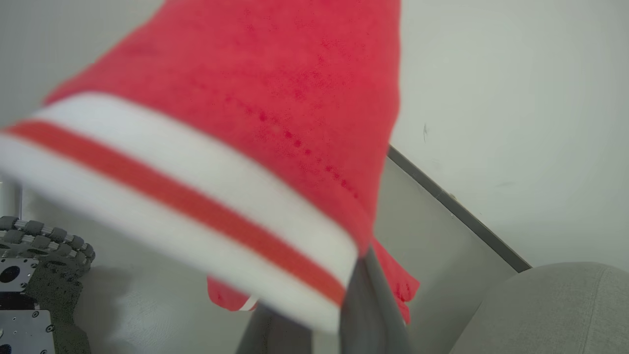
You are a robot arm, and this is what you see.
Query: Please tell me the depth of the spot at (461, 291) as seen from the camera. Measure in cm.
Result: ~64.8 centimeters
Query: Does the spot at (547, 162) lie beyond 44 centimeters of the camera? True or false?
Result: true
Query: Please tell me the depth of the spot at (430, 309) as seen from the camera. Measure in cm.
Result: ~60.3 centimeters
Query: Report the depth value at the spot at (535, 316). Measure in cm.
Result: ~34.3 centimeters
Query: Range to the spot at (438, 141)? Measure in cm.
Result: ~77.0 centimeters
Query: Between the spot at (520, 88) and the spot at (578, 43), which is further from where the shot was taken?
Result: the spot at (520, 88)
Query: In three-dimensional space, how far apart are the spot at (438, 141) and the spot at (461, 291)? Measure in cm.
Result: ~44.1 centimeters
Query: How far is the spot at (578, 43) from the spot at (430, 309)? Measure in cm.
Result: ~66.4 centimeters
